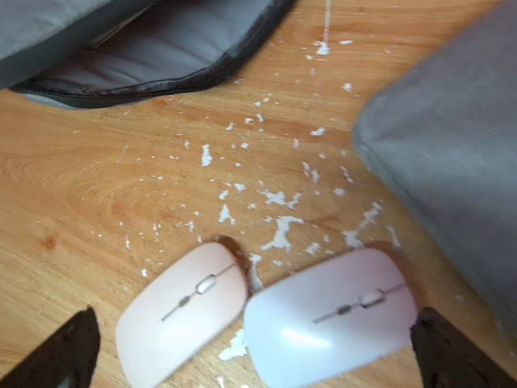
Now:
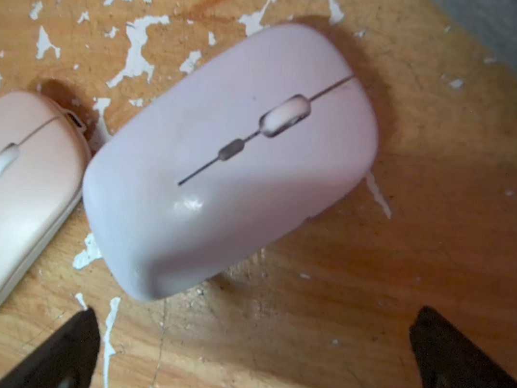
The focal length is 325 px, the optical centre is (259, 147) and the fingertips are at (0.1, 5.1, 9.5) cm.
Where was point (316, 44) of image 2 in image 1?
[388, 262]
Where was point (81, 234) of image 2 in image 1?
[229, 337]
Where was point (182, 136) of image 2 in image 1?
[318, 296]
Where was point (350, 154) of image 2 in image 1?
[403, 325]
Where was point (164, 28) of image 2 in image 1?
[299, 225]
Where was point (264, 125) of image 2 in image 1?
[361, 300]
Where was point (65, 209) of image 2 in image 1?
[231, 320]
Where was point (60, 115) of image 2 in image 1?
[236, 262]
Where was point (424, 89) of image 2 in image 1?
[442, 295]
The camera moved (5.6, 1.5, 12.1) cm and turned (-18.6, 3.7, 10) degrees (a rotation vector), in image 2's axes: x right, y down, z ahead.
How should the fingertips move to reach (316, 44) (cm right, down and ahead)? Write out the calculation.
In image 1: (388, 262)
Lens distortion: small, but non-square pixels can throw off triangulation
Estimated depth ≈ 10.1 cm
Right of the camera ≈ 1.8 cm
Down from the camera ≈ -3.0 cm
From the fingertips = (right, down, depth) - fingertips = (1.8, -3.0, 10.1) - (0.1, 5.1, 9.5) = (1.7, -8.1, 0.6) cm
Would the fingertips close on that exact spot? no
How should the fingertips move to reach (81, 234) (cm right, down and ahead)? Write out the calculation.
In image 1: (229, 337)
Lens distortion: small
Without the rotation = (229, 337) rotated by (18.6, -3.7, -10) degrees = (234, 219)
Shift in x = 234 - 81 = 153 px
Pixels from centre = 234 - 259 = -25 px
Depth = (focal length * move right - pixels from centre * move ahead) / shift = (325 * 5.6 - (-25) * 12.1) / 153 = (1820 - (-302.5)) / 153 = 2122.5 / 153 = 13.9 cm
Right of the camera ≈ -7.6 cm
Down from the camera ≈ 3.5 cm
From the fingertips = (right, down, depth) - fingertips = (-7.6, 3.5, 13.9) - (0.1, 5.1, 9.5) = (-7.7, -1.6, 4.4) cm
Would the fingertips close on that exact spot? no
